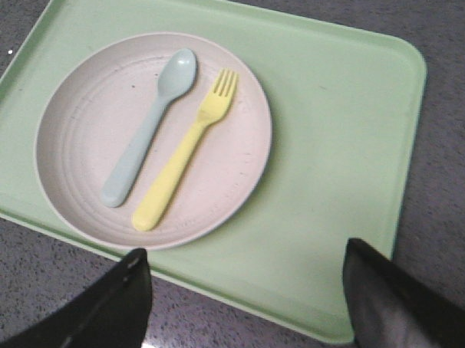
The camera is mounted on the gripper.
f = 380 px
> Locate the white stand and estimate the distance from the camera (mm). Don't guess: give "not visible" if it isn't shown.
not visible
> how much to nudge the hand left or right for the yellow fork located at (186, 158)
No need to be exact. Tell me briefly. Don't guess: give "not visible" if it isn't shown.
Approximately 52mm to the left.
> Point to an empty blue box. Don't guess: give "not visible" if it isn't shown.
not visible
